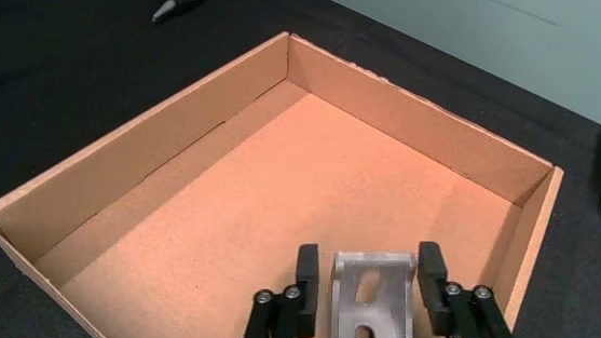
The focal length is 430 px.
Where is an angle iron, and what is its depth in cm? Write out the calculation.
Location: (370, 307)
Endpoints: (332, 300), (412, 302)
Span in the image = sqrt((412 - 332)^2 + (302 - 300)^2) = 80 px
Actual span ≈ 3.5 cm
Distance = focal length * actual span / span in the image = 430 * 3.5 / 80 = 18.8 cm
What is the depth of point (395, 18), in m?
0.723
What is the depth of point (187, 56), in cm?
33.3
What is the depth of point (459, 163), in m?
0.273
